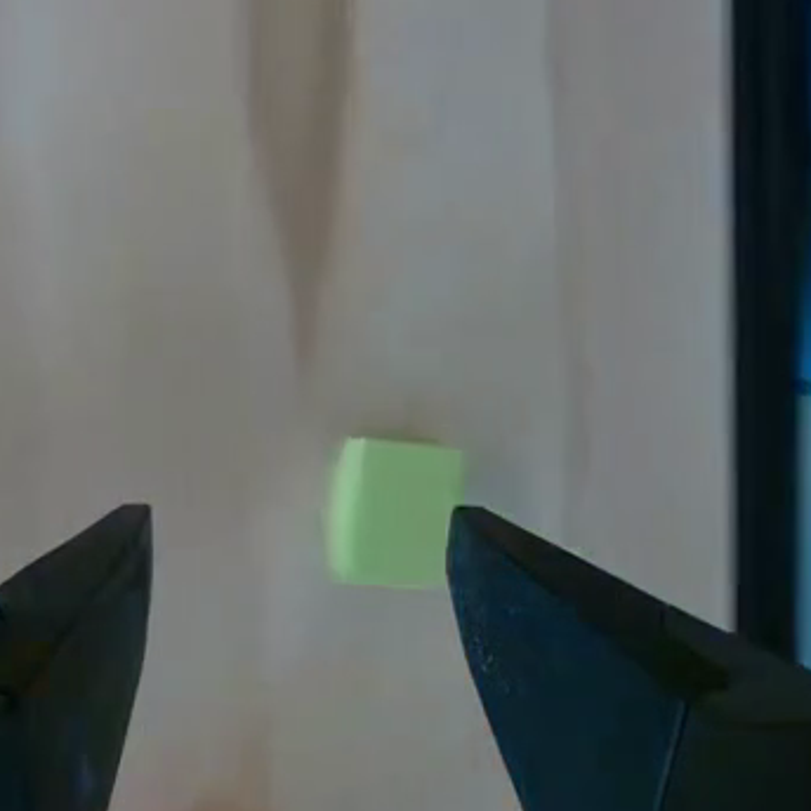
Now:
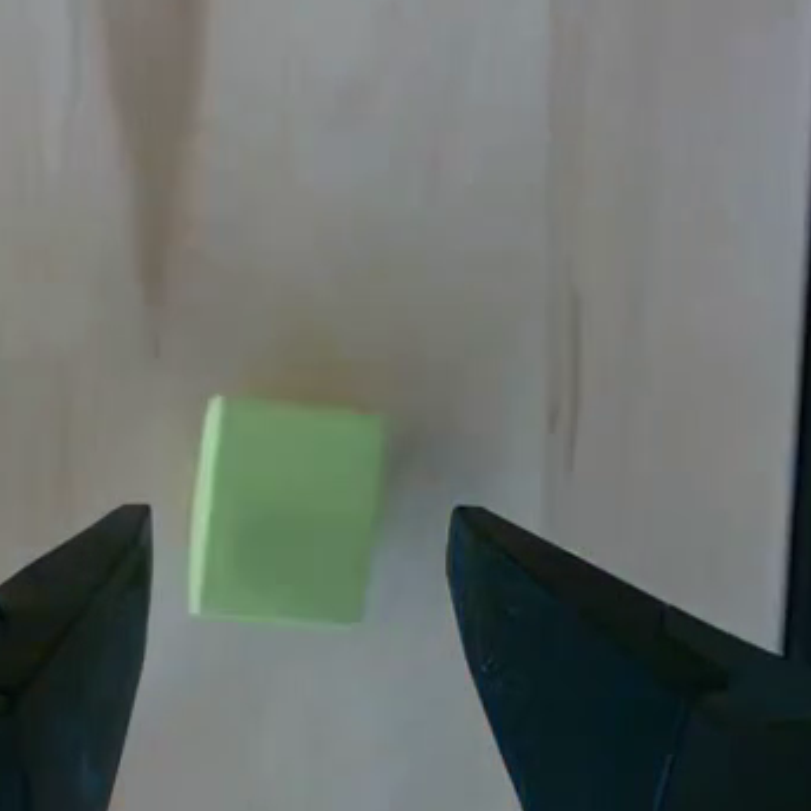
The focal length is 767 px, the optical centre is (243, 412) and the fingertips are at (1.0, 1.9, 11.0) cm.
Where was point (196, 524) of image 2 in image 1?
[342, 521]
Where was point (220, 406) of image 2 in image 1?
[362, 444]
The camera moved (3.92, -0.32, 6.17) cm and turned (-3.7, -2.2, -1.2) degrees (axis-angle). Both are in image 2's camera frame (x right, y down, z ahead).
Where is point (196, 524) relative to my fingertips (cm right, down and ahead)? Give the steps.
Same point in image 1: (342, 521)
Lens distortion: small
With the camera's turn undone = (342, 521) rotated by (3.7, 2.2, 1.2) degrees = (370, 474)
Shift in x = 370 − 196 = 174 px
Pixels from centre = 370 − 243 = 127 px
Depth = (focal length × move right − pixels from centre × move ahead) / shift = (767 × 3.92 − 127 × 6.17) / 174 = (3006.64 − 783.59) / 174 = 2223.05 / 174 = 12.8 cm
Right of the camera = (x − centre x) × depth / focal length = (196 − 243) × 12.8 / 767 = -0.8 cm
Down from the camera = (y − centre y) × depth / focal length = (524 − 412) × 12.8 / 767 = 1.9 cm
Offset = (right, down, depth) − fingertips = (-0.8, 1.9, 12.8) − (1.0, 1.9, 11.0) = (-1.8, 0.0, 1.8) cm
Would closing now pinch that exact spot? no
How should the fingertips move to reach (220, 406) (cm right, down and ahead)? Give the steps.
Same point in image 1: (362, 444)
Lens distortion: small
With the camera's turn undone = (362, 444) rotated by (3.7, 2.2, 1.2) degrees = (392, 397)
Shift in x = 392 − 220 = 172 px
Pixels from centre = 392 − 243 = 149 px
Depth = (focal length × move right − pixels from centre × move ahead) / shift = (767 × 3.92 − 149 × 6.17) / 172 = (3006.64 − 919.33) / 172 = 2087.31 / 172 = 12.1 cm
Right of the camera = (x − centre x) × depth / focal length = (220 − 243) × 12.1 / 767 = -0.4 cm
Down from the camera = (y − centre y) × depth / focal length = (406 − 412) × 12.1 / 767 = -0.1 cm
Offset = (right, down, depth) − fingertips = (-0.4, -0.1, 12.1) − (1.0, 1.9, 11.0) = (-1.4, -2.0, 1.1) cm
Would closing now pinch that exact spot? no
